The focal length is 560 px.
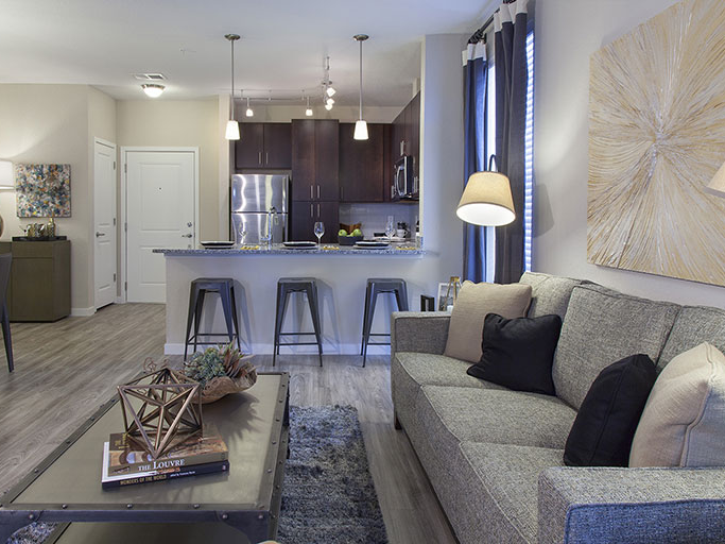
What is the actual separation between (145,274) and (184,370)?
5.98 meters

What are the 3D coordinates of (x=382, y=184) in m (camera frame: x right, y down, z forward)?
(0.26, -1.14, 7.36)

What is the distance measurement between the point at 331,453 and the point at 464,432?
3.42ft

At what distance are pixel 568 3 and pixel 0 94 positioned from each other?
21.0ft

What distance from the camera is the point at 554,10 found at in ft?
10.5

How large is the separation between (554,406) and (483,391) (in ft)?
0.92

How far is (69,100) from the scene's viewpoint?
656 cm

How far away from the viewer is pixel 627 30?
247cm

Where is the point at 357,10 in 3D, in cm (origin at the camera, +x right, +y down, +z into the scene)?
(-4, -198, 426)

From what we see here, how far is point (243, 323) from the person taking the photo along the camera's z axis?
4964 mm

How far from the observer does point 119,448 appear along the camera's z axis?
1600 mm

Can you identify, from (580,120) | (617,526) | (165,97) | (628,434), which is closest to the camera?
(617,526)

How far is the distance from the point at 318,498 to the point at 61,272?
537cm

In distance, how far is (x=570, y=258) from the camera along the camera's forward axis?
3045 mm

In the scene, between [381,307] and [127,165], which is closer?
[381,307]

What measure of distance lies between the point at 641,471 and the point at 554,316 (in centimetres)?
136

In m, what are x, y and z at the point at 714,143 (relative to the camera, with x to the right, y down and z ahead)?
(1.16, -0.42, 1.87)

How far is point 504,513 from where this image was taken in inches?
54.1

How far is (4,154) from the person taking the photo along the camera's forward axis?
6570 millimetres

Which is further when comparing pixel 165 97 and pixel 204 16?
pixel 165 97

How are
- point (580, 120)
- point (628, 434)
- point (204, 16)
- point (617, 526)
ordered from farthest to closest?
point (204, 16) → point (580, 120) → point (628, 434) → point (617, 526)

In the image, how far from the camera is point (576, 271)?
2.98 meters
